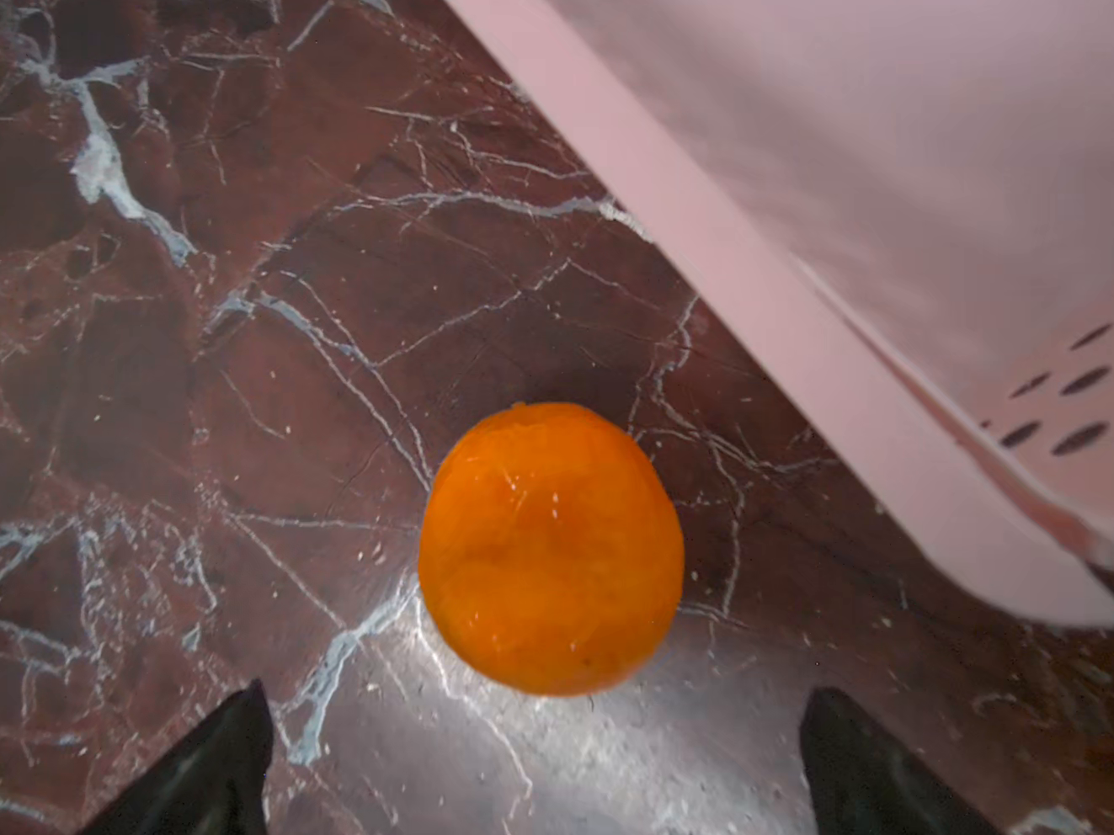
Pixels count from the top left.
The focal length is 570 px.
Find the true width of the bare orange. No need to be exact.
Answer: 61 millimetres wide.
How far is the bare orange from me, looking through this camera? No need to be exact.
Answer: Estimated at 122 millimetres.
